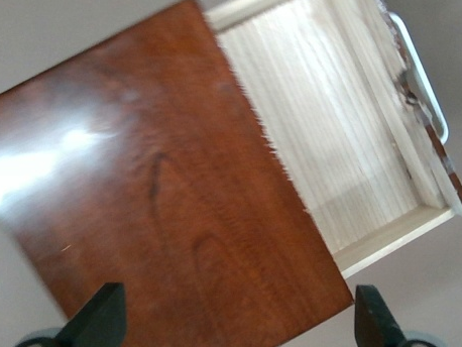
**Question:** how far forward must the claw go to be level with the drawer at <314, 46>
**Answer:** 0.334 m

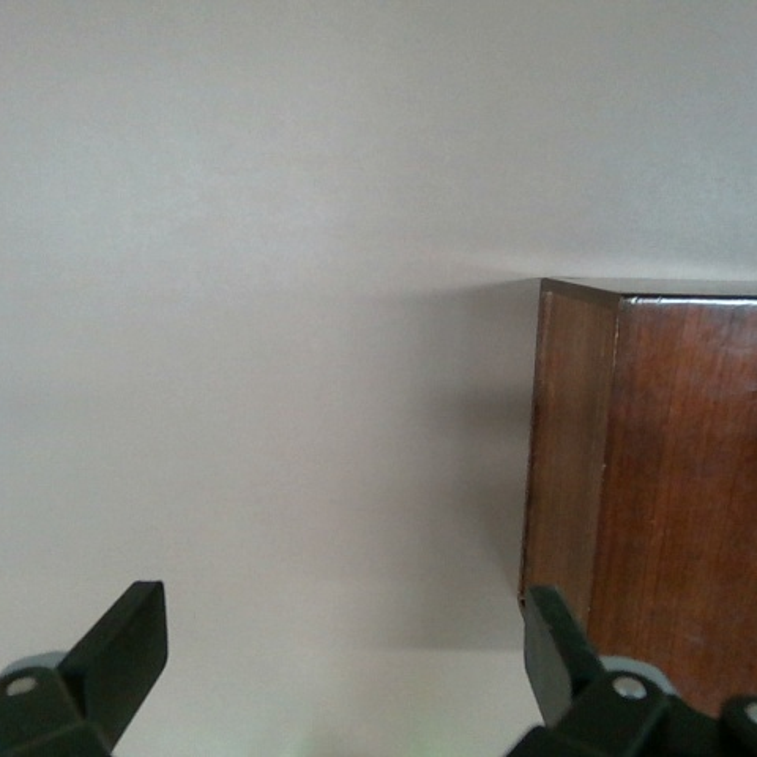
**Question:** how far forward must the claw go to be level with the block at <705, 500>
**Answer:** 0.244 m

